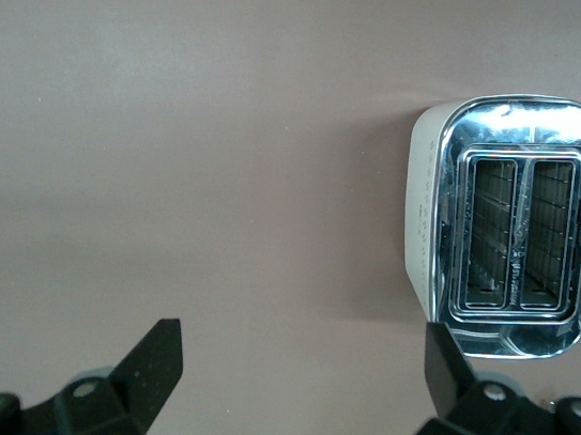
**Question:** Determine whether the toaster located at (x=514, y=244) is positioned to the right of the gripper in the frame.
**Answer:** Yes

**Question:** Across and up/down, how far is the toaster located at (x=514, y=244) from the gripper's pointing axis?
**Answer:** 18.1cm to the right; 2.6cm down

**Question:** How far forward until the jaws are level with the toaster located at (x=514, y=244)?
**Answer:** Approximately 21.9cm

